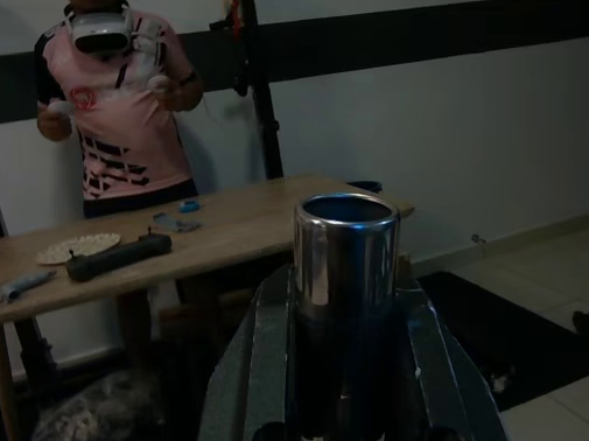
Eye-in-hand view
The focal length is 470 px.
how far away is the spot at pixel (316, 249) from the camera in this shot
Measure in mm. about 76 mm
how far away is the spot at pixel (134, 375) from the camera in this shot
Measure in mm. about 1303 mm
I'm checking: the spot at pixel (245, 393) further than 120 mm from the camera? no
the spot at pixel (92, 16) further than 580 mm from cam yes
Checking: how far is the spot at pixel (153, 106) from my camera right now in mm? about 1180 mm
Looking at this photo, is the spot at pixel (74, 116) or the spot at pixel (168, 233) farther from where the picture was taken? the spot at pixel (74, 116)
